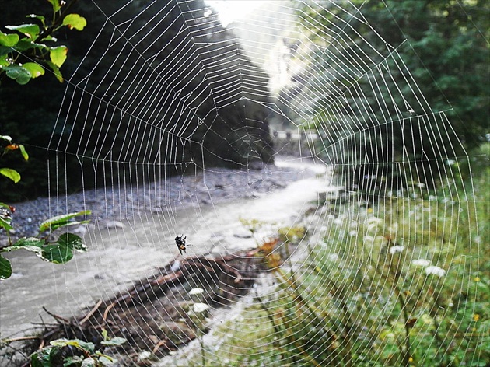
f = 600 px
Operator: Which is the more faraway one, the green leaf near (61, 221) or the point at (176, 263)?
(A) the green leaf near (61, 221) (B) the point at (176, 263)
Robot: B
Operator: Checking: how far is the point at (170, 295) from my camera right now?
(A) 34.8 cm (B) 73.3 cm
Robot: B
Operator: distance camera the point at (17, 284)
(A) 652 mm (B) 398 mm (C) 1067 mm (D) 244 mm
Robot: A
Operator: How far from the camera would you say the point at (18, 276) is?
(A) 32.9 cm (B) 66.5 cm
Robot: B
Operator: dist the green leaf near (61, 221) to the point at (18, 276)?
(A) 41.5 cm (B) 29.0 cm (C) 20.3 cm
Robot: C
